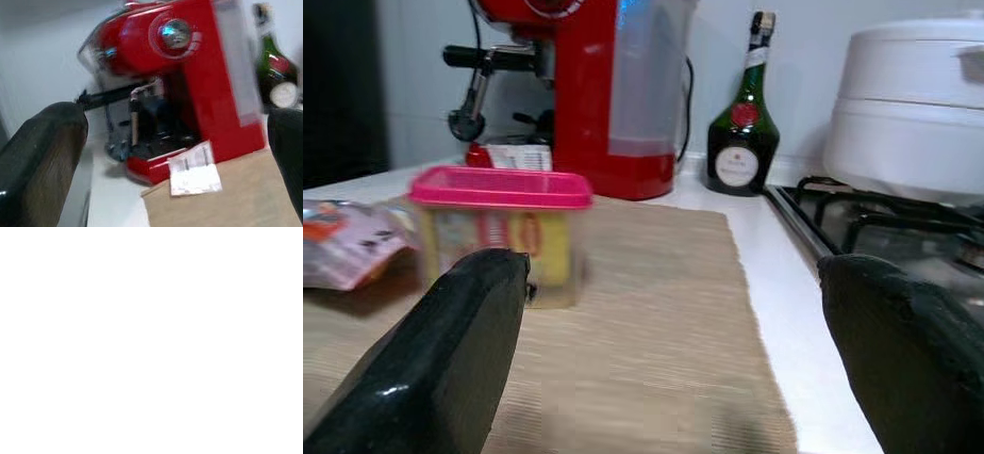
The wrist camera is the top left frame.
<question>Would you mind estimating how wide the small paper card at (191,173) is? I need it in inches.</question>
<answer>Just about 2.8 inches.</answer>
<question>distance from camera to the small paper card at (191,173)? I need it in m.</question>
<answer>The depth is 0.431 metres.</answer>
